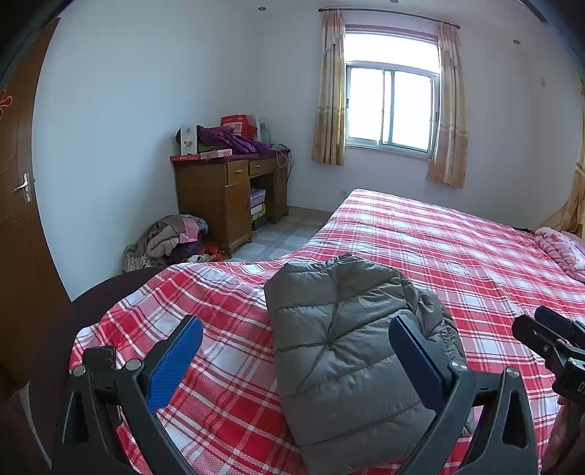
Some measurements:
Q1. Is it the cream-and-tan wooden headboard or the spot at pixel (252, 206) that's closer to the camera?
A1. no cream-and-tan wooden headboard visible

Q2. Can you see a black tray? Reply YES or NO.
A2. NO

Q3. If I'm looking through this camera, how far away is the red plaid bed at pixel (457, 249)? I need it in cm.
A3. 71

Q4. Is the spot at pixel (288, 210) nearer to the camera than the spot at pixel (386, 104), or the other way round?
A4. spot at pixel (386, 104)

